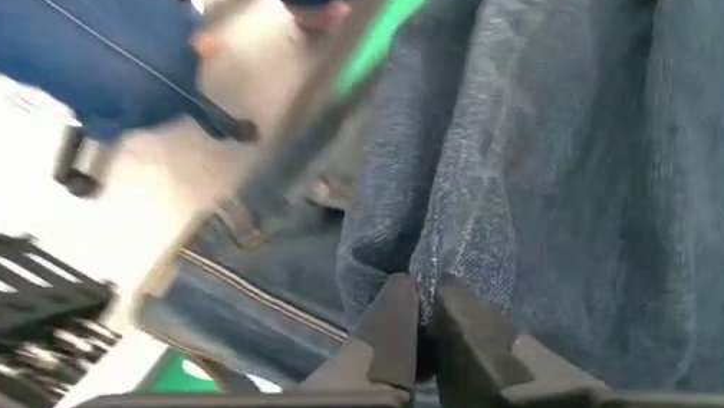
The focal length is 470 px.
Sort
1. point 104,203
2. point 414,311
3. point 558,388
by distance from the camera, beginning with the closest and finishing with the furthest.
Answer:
point 558,388, point 414,311, point 104,203

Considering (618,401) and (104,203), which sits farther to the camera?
(104,203)

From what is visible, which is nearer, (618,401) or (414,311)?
(618,401)

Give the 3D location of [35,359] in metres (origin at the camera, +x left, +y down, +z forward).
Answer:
(0.223, 0.107, 0.314)

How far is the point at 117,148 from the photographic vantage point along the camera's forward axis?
45.20 inches

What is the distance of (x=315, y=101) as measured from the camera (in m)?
0.30

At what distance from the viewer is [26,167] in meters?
1.15

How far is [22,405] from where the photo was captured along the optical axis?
10.59 inches

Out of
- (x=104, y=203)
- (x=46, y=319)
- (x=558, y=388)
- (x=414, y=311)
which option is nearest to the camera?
(x=558, y=388)

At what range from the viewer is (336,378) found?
0.06m

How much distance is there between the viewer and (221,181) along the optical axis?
1143mm

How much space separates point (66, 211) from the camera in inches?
44.88

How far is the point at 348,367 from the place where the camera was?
62 millimetres

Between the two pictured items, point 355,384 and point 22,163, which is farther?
point 22,163

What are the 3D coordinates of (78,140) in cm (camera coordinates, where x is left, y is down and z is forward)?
(64.9, -14.5, 107.7)

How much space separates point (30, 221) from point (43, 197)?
6.7cm

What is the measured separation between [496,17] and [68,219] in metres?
1.26

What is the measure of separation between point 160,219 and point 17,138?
40.0 cm

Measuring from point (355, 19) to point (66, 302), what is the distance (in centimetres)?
31.5

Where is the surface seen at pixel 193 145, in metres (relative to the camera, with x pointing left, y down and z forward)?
(0.412, -0.141, 1.149)

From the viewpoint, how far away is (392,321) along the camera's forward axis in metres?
0.08

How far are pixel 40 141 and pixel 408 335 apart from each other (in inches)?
53.00

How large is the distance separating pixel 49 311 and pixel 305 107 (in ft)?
0.82
